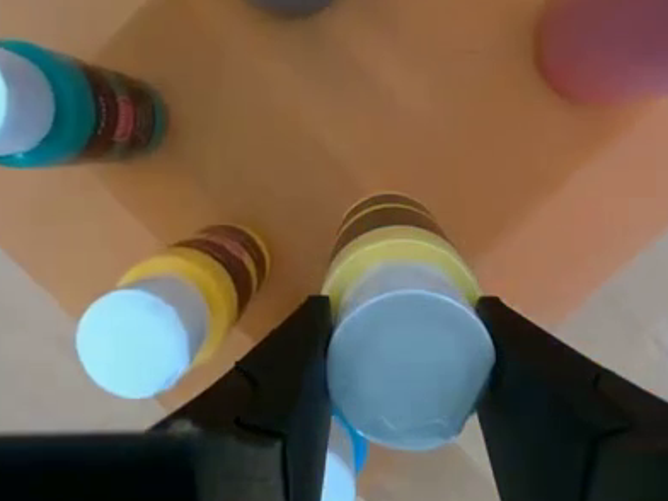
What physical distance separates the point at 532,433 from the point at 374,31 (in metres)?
0.177

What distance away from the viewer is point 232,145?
0.223 m

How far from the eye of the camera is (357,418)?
0.282 feet

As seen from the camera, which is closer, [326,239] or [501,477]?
[501,477]

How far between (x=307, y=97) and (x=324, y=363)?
0.154 metres

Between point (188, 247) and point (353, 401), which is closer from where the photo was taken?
point (353, 401)

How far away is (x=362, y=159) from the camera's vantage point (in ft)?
0.729

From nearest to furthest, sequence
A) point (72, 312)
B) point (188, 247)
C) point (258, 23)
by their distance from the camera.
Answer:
point (188, 247) → point (258, 23) → point (72, 312)

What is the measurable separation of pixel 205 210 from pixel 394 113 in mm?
86

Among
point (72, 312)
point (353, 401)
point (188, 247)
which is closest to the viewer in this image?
point (353, 401)

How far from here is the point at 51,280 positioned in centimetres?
23.7

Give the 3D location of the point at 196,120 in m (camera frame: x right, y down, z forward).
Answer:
(-0.055, -0.052, 0.222)

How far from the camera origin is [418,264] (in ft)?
0.321

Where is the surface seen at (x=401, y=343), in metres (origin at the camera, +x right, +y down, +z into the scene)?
(0.010, 0.014, 0.084)

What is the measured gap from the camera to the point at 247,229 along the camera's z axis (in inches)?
8.98

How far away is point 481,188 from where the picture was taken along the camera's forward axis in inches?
8.75

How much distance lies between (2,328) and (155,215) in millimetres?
84

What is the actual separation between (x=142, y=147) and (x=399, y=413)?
0.160 metres

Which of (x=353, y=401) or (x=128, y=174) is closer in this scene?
(x=353, y=401)

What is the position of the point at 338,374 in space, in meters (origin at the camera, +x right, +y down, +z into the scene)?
(0.001, 0.019, 0.085)

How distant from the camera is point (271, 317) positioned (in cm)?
23.6

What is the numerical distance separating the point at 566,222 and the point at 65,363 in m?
0.220

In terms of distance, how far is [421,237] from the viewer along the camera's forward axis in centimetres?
10.7
